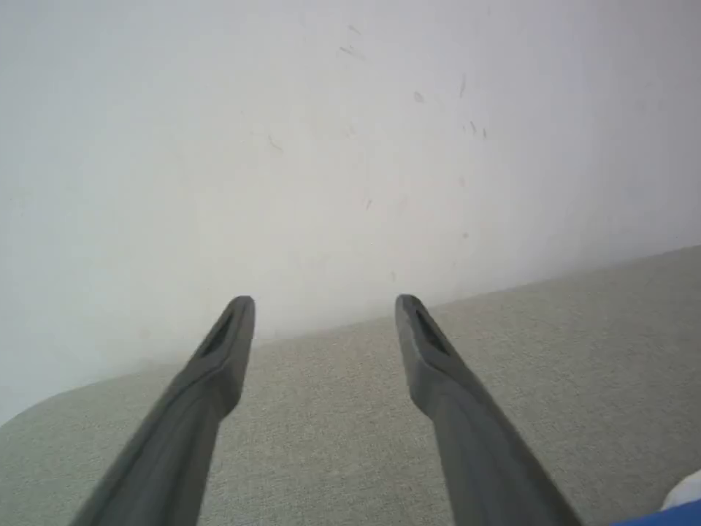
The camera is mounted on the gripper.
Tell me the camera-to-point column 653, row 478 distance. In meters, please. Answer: 0.235 m
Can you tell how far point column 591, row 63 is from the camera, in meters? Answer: 0.513 m
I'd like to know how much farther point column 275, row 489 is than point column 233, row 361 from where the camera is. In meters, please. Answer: 0.188 m
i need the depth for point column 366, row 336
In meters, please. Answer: 0.437 m
